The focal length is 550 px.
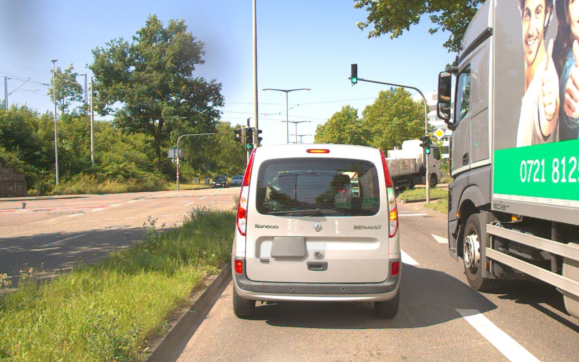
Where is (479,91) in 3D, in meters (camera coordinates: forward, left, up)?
(7.12, -2.50, 1.12)

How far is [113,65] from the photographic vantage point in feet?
229

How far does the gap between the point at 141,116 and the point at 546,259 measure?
235ft

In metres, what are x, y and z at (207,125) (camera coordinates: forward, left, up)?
(76.67, 11.43, 7.38)

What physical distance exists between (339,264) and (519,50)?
2873 millimetres

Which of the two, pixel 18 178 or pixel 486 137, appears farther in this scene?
pixel 18 178

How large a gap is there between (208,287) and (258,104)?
1797cm

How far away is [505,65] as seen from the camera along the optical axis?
5989 mm

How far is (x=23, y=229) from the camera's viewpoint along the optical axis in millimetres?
18055

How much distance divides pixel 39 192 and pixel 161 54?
31.8 m

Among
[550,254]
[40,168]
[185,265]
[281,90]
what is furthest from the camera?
[281,90]

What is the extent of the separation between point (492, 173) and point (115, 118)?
72.4 metres

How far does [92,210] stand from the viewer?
2654cm

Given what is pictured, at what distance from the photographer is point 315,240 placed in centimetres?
529

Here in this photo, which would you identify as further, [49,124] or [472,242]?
[49,124]

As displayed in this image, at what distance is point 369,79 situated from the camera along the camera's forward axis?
79.8 ft

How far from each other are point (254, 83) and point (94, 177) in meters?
27.6

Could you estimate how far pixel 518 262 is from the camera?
5.77 meters

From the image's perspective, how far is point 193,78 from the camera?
7275cm

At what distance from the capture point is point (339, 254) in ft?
17.4

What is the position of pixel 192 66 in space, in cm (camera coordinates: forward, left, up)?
(7231, 1283, 1446)

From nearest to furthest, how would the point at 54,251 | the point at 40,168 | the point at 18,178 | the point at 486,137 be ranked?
the point at 486,137, the point at 54,251, the point at 18,178, the point at 40,168
